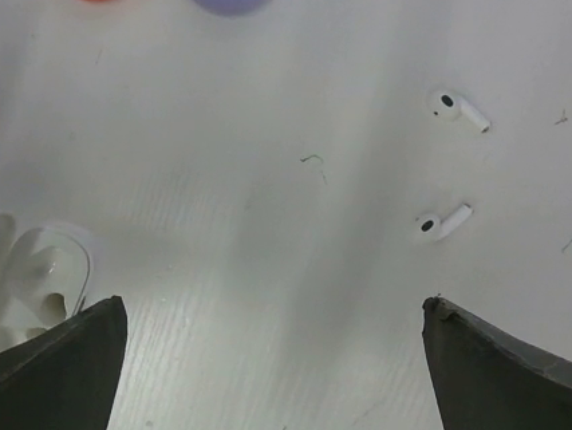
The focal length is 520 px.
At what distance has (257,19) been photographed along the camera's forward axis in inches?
10.66

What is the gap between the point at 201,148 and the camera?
268 millimetres

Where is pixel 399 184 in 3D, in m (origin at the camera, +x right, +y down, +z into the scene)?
(0.056, -0.015, 0.261)

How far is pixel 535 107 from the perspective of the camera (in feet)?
0.85

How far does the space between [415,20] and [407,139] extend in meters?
0.06

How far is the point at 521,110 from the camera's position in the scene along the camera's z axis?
26.0 cm

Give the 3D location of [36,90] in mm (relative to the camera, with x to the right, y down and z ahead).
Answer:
(-130, -65, 275)

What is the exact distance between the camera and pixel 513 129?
0.852 feet

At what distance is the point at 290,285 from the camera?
261 mm

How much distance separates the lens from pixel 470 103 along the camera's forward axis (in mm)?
262

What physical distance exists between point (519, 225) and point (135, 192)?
192 mm

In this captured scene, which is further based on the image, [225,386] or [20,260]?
[225,386]

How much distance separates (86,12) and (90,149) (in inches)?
2.81

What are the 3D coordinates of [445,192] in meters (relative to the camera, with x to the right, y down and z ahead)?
(0.079, -0.011, 0.260)

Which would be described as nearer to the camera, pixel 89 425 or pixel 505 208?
pixel 89 425

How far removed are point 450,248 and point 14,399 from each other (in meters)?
0.22

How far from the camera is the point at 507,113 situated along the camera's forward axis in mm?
260

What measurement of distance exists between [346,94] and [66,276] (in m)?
0.17

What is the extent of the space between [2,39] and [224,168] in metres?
0.14

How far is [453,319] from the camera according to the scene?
0.12m

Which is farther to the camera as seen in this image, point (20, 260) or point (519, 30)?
point (519, 30)
